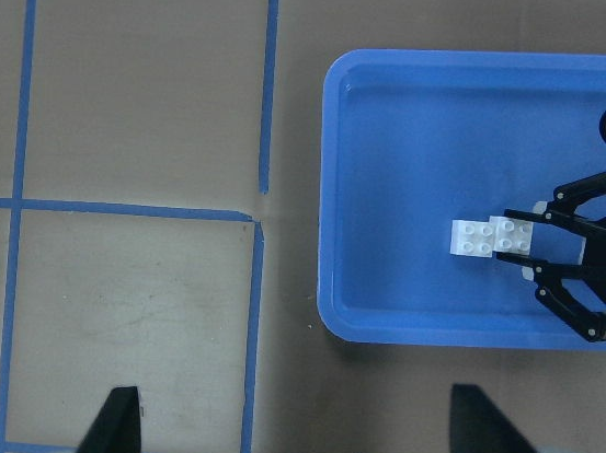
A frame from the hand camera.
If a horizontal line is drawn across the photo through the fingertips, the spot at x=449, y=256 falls above it.
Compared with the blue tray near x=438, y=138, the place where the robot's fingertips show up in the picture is lower.
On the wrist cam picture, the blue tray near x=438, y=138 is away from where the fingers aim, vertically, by 0.09 m up.
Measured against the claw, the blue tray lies right.
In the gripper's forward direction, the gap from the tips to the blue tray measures 0.34 m.
